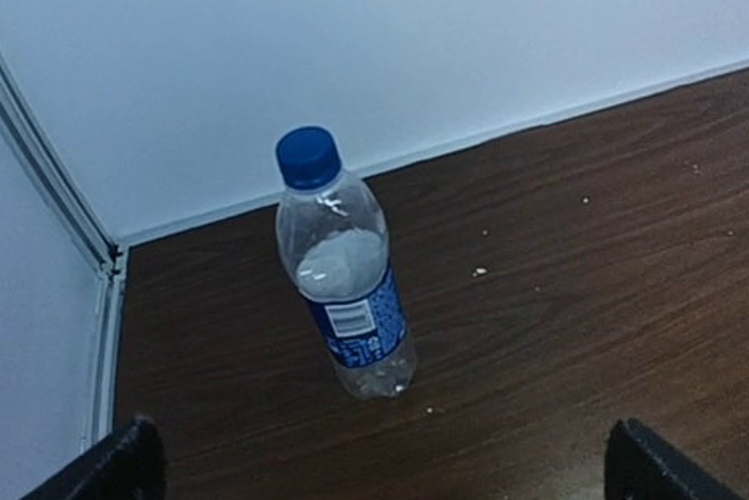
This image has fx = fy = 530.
Query: will need to grip the blue-capped bottle, how wide is it
[centimetres]
Result: 5.7 cm
Query: Camera distance of the blue-capped bottle, in centimetres?
Result: 27.5 cm
